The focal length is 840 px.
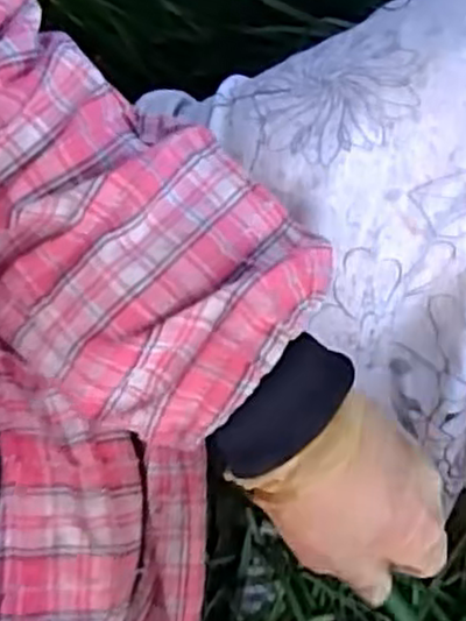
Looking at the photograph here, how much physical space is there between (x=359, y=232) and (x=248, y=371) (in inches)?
4.53

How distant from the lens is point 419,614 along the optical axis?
700 mm

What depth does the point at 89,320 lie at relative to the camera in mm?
328

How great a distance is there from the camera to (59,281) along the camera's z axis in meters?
0.33

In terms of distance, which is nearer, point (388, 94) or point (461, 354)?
point (388, 94)

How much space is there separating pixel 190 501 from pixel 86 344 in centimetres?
10.0

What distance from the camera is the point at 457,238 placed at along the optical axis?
421 mm

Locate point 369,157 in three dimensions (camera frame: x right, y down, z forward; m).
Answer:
(0.064, -0.072, 0.383)

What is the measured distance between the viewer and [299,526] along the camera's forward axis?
1.157ft

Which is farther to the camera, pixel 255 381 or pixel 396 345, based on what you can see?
pixel 396 345

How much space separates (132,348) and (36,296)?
0.149 ft

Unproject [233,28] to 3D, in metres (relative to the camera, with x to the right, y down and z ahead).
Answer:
(0.001, -0.222, 0.647)

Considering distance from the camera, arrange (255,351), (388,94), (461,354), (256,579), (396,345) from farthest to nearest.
1. (256,579)
2. (396,345)
3. (461,354)
4. (388,94)
5. (255,351)

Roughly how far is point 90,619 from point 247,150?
8.27 inches

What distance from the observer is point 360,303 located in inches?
16.52

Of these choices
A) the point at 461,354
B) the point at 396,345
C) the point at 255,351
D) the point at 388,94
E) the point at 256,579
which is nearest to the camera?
the point at 255,351

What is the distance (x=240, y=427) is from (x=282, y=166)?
12.9 centimetres

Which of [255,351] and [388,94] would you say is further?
[388,94]

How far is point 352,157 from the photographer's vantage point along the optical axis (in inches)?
15.07

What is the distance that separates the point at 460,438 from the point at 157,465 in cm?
24.7

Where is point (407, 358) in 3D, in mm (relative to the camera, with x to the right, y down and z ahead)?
(114, 31, 542)

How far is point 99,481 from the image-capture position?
35.9cm

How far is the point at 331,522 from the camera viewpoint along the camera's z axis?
0.35m
